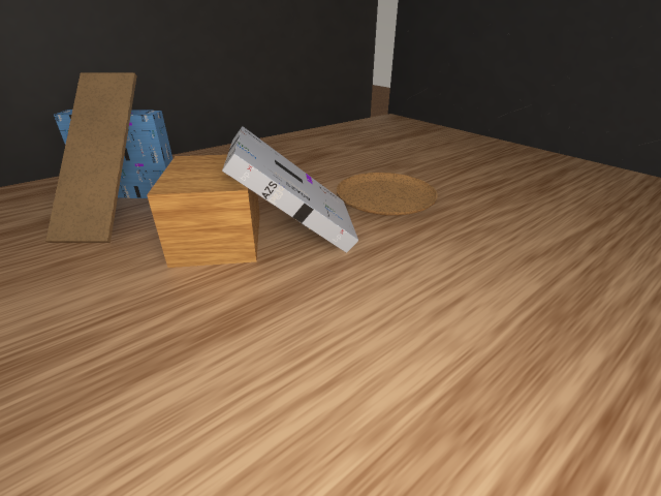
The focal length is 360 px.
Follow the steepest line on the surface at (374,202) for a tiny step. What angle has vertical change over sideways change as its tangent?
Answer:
Approx. 0 deg
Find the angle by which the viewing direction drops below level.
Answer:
Approx. 32 deg
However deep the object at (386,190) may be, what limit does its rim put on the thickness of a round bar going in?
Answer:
Approx. 15.1 cm
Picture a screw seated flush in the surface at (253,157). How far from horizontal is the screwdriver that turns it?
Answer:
Approx. 50 deg
